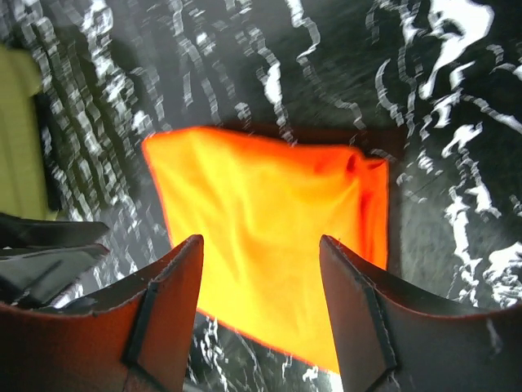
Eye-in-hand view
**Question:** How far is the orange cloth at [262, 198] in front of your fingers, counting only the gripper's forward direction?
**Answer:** Approximately 2.9 inches

